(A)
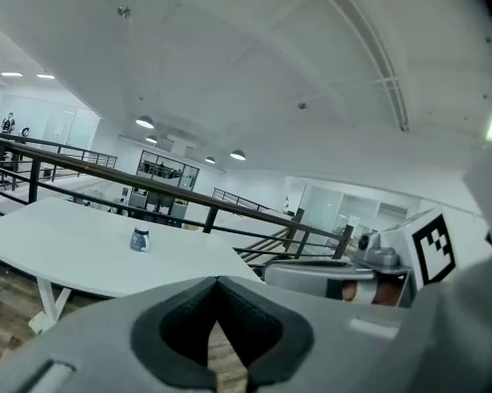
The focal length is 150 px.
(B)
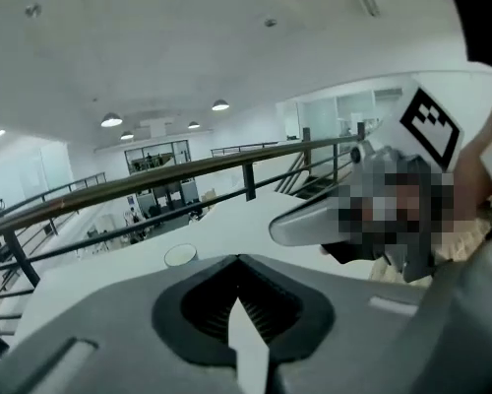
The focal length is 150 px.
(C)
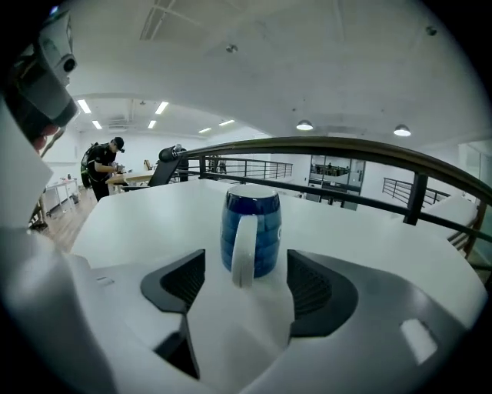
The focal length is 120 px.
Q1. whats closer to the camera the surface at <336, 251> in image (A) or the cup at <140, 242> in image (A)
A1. The cup at <140, 242> in image (A).

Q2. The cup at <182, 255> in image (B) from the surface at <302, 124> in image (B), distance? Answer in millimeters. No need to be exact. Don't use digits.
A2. Six thousand eighty-five millimetres.

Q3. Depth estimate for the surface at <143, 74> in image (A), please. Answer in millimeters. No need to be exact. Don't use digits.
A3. Two thousand seven hundred seventy-one millimetres.

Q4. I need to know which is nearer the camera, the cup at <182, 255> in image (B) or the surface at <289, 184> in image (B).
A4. The cup at <182, 255> in image (B).

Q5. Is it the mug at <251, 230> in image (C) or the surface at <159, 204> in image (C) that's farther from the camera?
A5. The surface at <159, 204> in image (C).

